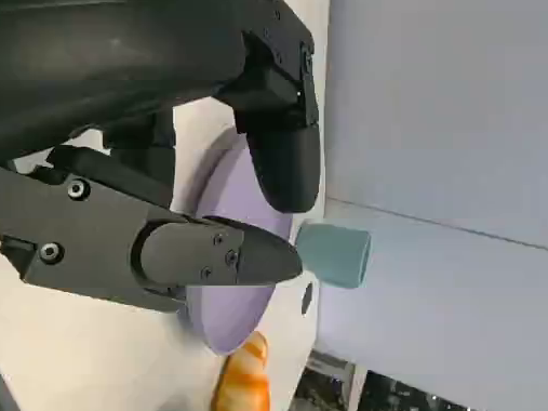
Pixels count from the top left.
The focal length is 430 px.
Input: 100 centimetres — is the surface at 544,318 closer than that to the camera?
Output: yes
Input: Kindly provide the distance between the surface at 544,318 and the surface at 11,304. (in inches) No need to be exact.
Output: 29
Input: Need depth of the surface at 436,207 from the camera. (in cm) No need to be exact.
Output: 66
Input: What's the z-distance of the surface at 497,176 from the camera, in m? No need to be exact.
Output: 0.59
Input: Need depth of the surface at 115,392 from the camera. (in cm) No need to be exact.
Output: 28
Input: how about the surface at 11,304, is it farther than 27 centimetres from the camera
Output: no
